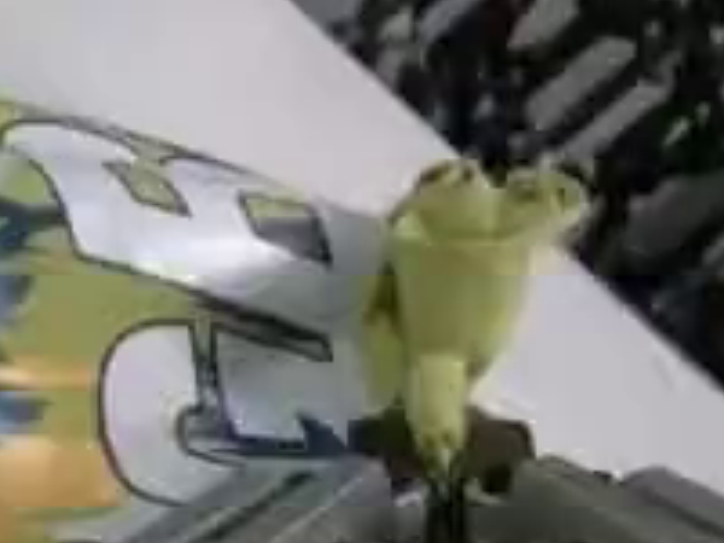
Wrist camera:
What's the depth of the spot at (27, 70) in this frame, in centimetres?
37.6 cm
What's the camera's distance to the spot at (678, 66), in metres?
1.417 m
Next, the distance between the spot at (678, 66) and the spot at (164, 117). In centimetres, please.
110.4 cm
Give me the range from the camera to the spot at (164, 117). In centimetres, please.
42.8 cm
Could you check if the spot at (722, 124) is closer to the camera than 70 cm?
No
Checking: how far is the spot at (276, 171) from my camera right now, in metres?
0.476 m
